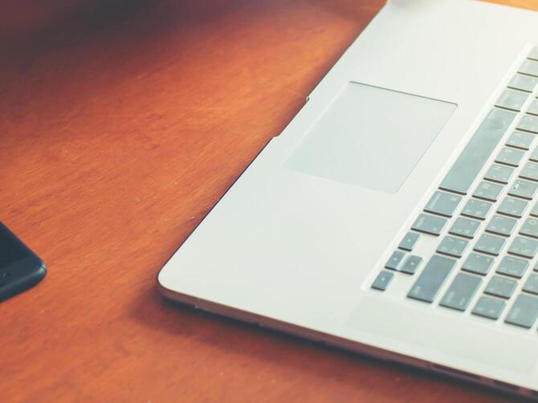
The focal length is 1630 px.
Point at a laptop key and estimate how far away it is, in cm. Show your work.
Position in the image: (476, 151)
Edge pixels: (450, 189), (506, 111)
Span in pixels = sqrt((506 - 450)**2 + (189 - 111)**2) = 96 px
True span ~ 5.7 cm
Distance = focal length * true span / span in pixels = 1630 * 5.7 / 96 = 96.8 cm
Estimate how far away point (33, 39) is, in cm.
112.8
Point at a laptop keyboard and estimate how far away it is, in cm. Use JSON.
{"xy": [530, 194], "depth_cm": 92.1}
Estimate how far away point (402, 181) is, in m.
0.948
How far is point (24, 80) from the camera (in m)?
1.084
